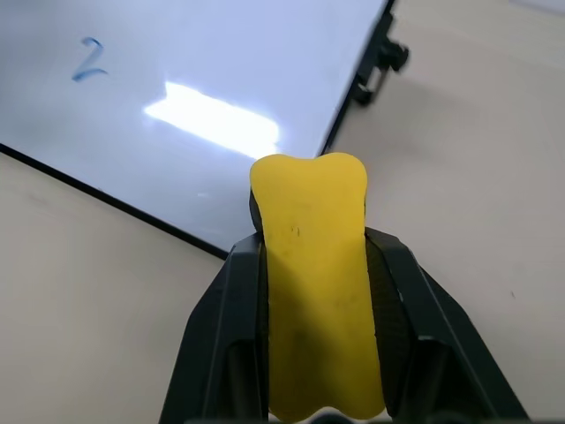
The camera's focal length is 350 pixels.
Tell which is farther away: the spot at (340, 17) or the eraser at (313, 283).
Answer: The spot at (340, 17)
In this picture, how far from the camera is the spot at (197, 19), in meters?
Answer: 0.188 m
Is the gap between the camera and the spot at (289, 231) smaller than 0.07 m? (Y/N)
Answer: N
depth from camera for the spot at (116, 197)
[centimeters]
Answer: 19.0 cm
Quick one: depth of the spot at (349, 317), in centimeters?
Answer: 8.1 cm
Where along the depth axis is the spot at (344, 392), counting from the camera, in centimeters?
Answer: 7.7 cm
